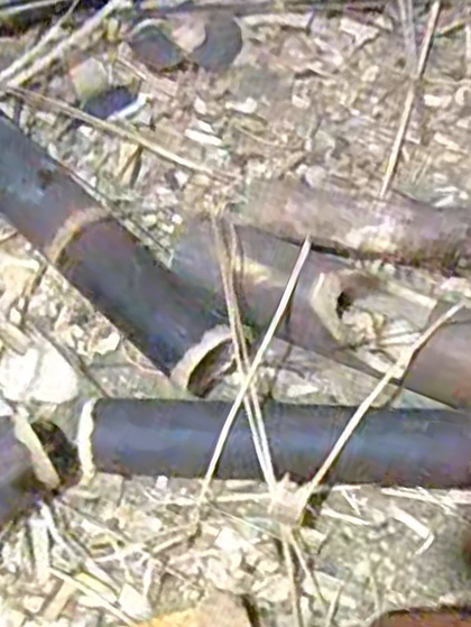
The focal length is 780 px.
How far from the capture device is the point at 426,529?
0.597 meters

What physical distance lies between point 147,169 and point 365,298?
24.3 centimetres

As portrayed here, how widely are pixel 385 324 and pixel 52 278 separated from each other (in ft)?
0.955

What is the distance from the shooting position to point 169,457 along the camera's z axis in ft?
1.999

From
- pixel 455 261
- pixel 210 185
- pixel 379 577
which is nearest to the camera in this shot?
pixel 379 577

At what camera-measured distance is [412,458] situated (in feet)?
1.999

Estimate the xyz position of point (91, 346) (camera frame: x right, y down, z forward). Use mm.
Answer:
(-123, 29, 673)

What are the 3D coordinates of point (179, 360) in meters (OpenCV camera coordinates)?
(-0.042, 0.037, 0.596)

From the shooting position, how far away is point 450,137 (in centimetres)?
77.6

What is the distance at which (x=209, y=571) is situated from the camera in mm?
585

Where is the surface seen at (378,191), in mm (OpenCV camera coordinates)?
(133, -112, 742)

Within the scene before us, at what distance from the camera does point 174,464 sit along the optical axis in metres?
0.611

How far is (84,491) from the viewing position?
2.011 ft

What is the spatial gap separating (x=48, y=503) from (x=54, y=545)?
0.033m

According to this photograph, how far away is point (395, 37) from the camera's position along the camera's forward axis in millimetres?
822

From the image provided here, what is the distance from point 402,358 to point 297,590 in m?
0.206

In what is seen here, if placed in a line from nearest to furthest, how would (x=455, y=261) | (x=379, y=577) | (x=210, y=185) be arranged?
(x=379, y=577) → (x=455, y=261) → (x=210, y=185)

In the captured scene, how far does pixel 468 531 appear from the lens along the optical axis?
593mm

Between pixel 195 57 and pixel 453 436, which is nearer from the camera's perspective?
pixel 453 436

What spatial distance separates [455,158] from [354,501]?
0.355 meters

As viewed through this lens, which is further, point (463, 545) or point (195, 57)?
point (195, 57)

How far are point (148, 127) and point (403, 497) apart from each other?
419 millimetres
